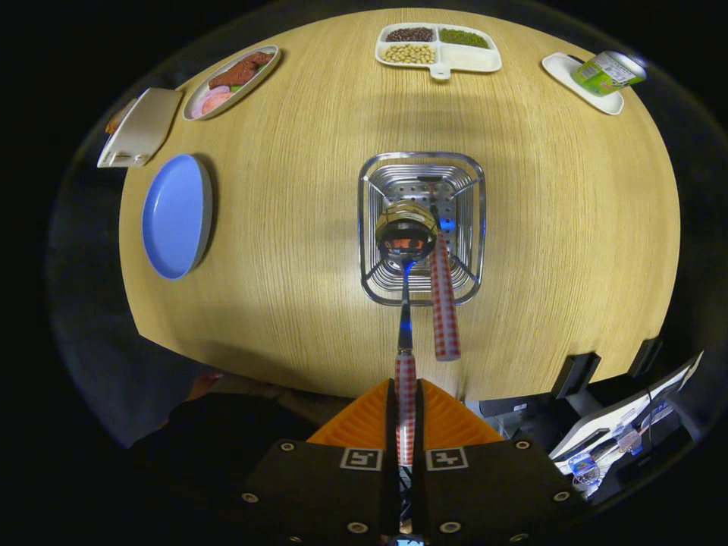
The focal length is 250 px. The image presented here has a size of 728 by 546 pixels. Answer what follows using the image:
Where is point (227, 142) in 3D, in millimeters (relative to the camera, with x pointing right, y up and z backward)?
(-202, 206, -261)

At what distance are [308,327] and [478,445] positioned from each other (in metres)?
0.25

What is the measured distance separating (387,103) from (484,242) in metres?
0.20

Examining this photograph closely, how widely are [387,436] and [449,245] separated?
19.4 centimetres

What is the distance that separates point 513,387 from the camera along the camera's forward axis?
9.59 inches

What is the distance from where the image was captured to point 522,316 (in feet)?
0.73

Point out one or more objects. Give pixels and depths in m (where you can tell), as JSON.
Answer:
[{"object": "blue plate", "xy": [174, 216]}, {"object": "counter", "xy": [309, 227], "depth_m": 0.256}, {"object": "wire cutlery holder", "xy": [464, 253]}, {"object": "fork", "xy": [444, 303]}]

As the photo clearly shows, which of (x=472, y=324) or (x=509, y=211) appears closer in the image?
(x=509, y=211)

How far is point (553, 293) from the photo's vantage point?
21.0 cm

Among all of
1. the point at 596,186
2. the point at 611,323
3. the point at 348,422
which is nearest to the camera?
the point at 348,422

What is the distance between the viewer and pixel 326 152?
0.23 m

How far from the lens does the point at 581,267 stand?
0.642ft

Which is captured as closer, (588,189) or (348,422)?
(348,422)

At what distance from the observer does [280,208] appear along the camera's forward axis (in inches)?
10.23

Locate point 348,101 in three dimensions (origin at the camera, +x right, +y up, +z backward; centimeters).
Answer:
(-2.9, 22.1, -21.5)

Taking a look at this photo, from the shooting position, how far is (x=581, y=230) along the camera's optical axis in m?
0.19

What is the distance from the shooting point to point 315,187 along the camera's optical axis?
24.5cm

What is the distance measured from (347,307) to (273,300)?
0.10m
